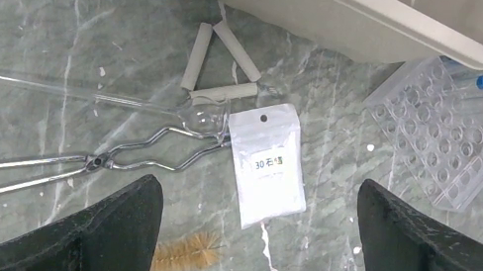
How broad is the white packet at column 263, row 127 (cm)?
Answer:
approximately 5.4 centimeters
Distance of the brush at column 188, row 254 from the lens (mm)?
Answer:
approximately 318 millimeters
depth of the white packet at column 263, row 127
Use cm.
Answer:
approximately 33.7 centimeters
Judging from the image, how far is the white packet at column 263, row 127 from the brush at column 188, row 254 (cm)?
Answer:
approximately 11.2 centimeters
